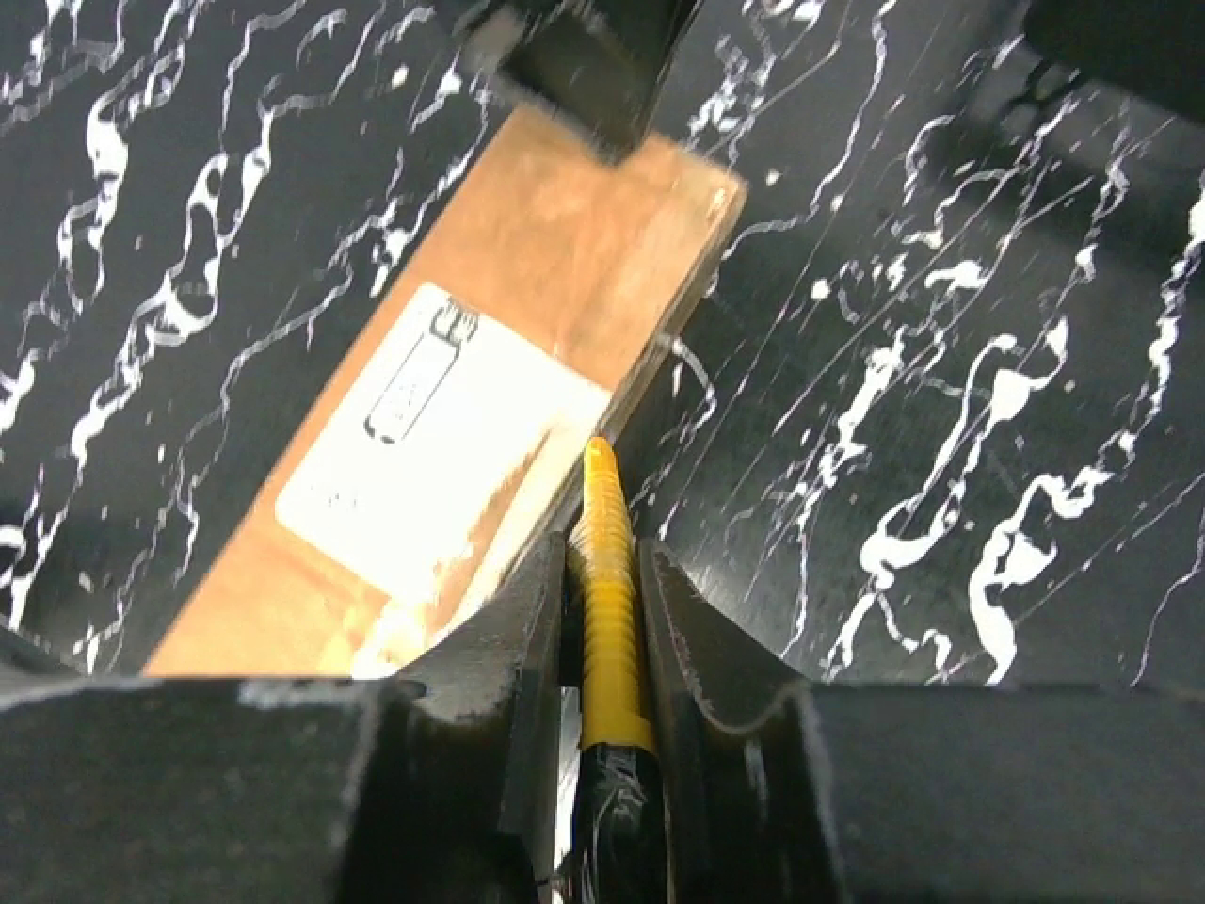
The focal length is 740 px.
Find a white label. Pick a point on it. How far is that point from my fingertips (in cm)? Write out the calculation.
Where the fingertips would meet: at (601, 556), depth ~ 14.9 cm
White label: at (454, 400), depth ~ 20.3 cm
Ahead = object depth - fingertip depth = 20.3 - 14.9 = 5.4 cm
Right of the fingertips ~ -4.1 cm
Down from the fingertips ~ -3.6 cm
Distance = sqrt(ahead**2 + right**2 + down**2) = sqrt(5.4**2 + (-4.1)**2 + (-3.6)**2) = 7.7 cm
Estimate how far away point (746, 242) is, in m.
0.285
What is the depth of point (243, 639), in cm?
19.5
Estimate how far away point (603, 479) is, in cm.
16.4
